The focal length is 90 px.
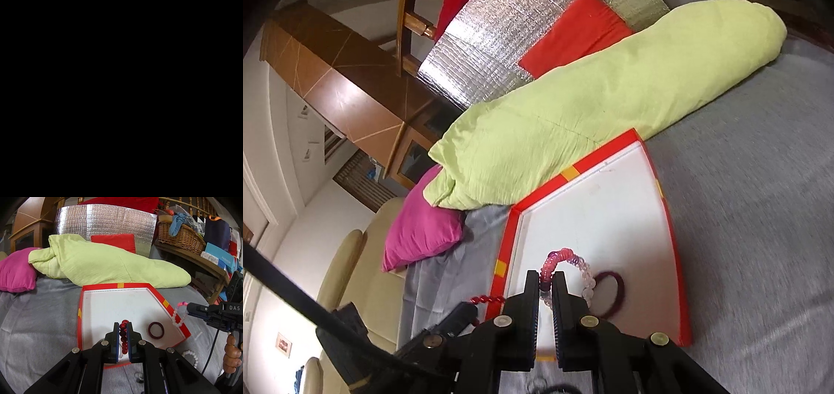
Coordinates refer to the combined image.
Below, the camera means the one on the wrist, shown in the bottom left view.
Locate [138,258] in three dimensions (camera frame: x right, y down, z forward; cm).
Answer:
(8.0, -19.4, 38.4)

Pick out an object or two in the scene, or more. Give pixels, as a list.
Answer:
- red bead bracelet (123, 337)
- maroon ring (155, 330)

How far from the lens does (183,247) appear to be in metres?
0.522

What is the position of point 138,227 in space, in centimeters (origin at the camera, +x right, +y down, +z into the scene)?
(17.2, -74.0, 69.9)

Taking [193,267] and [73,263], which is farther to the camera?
[193,267]

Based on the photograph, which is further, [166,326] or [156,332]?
[166,326]

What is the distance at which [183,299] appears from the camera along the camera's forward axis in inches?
15.05

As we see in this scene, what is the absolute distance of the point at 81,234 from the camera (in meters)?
0.643

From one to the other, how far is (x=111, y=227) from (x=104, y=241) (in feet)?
0.595

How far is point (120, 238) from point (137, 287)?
0.631m

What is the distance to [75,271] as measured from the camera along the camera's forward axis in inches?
11.47

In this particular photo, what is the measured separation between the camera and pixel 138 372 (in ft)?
0.466

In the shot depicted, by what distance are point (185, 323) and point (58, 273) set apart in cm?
50.0

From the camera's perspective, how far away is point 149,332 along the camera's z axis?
0.693 ft

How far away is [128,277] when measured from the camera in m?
0.371

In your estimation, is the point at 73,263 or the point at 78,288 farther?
the point at 78,288

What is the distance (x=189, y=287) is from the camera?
19.48 inches

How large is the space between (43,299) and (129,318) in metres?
0.332
